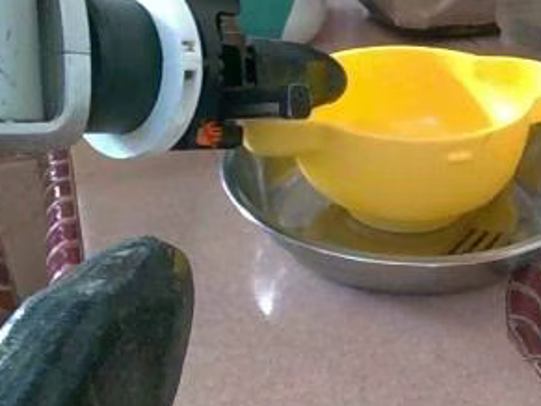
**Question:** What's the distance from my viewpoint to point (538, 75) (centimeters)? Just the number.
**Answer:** 33.3

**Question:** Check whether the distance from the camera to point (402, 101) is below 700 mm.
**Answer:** Yes.

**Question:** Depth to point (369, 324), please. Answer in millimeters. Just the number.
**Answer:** 279

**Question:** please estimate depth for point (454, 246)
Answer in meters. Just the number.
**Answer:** 0.317

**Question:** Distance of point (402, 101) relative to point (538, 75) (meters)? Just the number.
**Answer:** 0.070

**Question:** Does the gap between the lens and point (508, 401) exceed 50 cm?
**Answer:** No.

